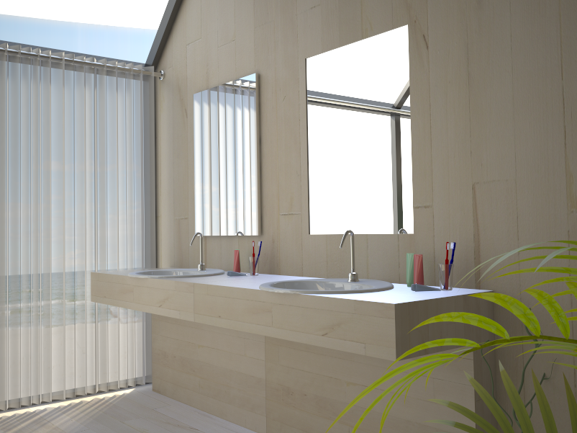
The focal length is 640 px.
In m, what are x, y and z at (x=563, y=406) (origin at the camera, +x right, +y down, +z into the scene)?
(0.90, 0.62, 2.11)

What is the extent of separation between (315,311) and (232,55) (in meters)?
1.89

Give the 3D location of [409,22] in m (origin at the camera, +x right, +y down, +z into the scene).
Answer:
(0.50, -0.80, 2.60)

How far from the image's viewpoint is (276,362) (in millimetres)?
3079

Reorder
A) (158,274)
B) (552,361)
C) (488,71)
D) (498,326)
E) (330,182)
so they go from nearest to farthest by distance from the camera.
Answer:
(498,326)
(552,361)
(488,71)
(330,182)
(158,274)

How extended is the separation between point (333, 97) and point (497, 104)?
2.90 ft

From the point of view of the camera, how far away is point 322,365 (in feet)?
9.26

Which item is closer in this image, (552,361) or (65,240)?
(552,361)

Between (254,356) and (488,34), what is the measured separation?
188 cm

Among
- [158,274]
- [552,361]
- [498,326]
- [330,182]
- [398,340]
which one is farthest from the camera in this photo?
[158,274]

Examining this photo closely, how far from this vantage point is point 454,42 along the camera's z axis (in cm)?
243

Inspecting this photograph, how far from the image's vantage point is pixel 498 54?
228cm

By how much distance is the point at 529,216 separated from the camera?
2194 mm

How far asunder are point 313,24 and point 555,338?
259 centimetres

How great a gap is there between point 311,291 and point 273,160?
1169 mm

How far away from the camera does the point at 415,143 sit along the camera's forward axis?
8.46 feet

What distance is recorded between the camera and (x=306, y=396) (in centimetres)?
291

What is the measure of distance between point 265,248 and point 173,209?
3.34 ft

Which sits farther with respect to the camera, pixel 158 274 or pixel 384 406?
pixel 158 274

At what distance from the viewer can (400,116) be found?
2.65m

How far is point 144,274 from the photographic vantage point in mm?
3614

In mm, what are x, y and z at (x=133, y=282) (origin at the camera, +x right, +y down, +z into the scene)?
(-822, 347, 3393)

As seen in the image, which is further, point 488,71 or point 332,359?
point 332,359
